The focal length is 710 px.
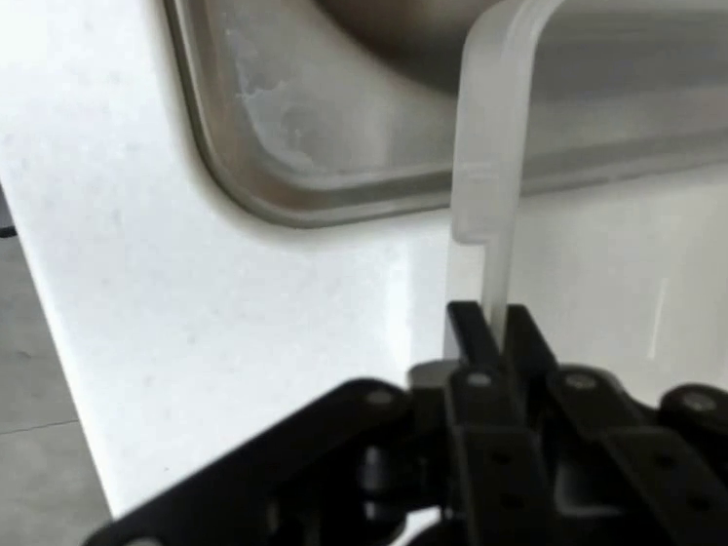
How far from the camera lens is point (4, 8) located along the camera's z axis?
198 millimetres

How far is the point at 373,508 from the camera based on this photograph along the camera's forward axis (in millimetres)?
123

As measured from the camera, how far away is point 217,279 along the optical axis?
23.9 cm

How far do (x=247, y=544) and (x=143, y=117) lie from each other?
0.160 m

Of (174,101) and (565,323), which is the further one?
(565,323)

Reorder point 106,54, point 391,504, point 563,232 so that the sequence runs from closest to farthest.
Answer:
point 391,504, point 106,54, point 563,232

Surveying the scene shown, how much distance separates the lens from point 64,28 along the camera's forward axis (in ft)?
0.666

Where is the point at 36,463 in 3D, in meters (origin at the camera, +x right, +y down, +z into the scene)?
(-0.585, 0.341, 1.277)

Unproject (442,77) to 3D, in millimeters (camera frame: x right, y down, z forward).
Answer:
(28, -70, 256)

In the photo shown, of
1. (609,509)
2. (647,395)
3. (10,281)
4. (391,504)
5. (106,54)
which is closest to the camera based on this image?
(609,509)

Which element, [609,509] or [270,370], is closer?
[609,509]

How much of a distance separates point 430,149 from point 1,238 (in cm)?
103.2

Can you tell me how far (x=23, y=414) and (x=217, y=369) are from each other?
1.142m

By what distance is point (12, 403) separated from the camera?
1222 millimetres

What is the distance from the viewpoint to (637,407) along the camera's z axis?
0.412 feet

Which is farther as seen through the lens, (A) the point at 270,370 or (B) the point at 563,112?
(A) the point at 270,370

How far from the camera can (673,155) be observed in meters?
0.226

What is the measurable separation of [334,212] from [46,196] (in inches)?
3.62

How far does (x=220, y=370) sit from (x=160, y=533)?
165 millimetres

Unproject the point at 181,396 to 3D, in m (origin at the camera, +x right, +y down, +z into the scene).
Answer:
(-0.064, 0.044, 0.252)

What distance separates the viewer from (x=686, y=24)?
0.678 feet

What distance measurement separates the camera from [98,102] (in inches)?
8.34

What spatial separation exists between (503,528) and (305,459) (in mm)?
32
